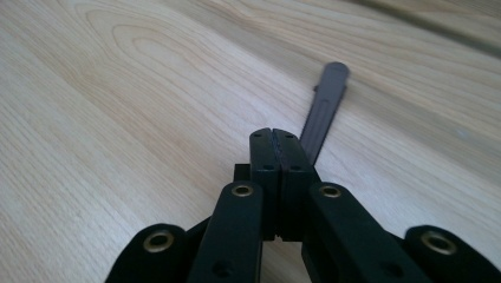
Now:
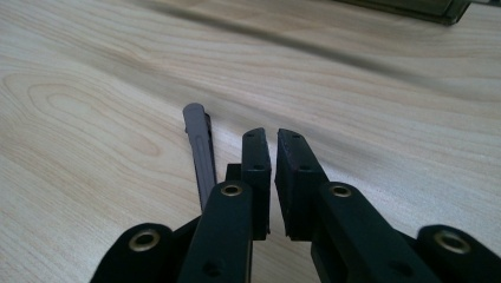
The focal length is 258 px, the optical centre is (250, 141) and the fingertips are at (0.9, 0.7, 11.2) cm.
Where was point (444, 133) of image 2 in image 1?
out of view
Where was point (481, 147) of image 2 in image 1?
out of view
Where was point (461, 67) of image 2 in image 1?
out of view
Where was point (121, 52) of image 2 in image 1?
[219, 4]
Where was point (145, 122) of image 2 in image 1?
[248, 85]
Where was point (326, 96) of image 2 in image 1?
[479, 94]
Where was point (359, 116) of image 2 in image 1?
out of view
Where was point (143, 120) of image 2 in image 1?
[245, 83]
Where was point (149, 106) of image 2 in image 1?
[253, 69]
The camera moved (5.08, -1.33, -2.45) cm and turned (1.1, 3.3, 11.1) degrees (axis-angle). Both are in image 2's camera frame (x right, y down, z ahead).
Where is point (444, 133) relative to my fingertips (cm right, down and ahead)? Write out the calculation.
Match in image 1: out of view, so can't triangulate
Depth by eye: about 13.2 cm
Right of the camera: about 10.1 cm
Down from the camera: about -0.4 cm
From the fingertips = (right, down, depth) - fingertips = (10.1, -0.4, 13.2) - (0.9, 0.7, 11.2) = (9.2, -1.1, 2.0) cm
Would the fingertips close on that exact spot? no
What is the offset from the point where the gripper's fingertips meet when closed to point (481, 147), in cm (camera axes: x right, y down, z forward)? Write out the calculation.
Match in image 1: out of view, so can't triangulate
Depth by eye: about 12.7 cm
Right of the camera = (x - centre x) * depth / focal length = (481 - 250) * 12.7 / 258 = 11.4 cm
Down from the camera = (y - centre y) * depth / focal length = (147 - 141) * 12.7 / 258 = 0.3 cm
From the fingertips = (right, down, depth) - fingertips = (11.4, 0.3, 12.7) - (0.9, 0.7, 11.2) = (10.5, -0.4, 1.5) cm
Would the fingertips close on that exact spot? no
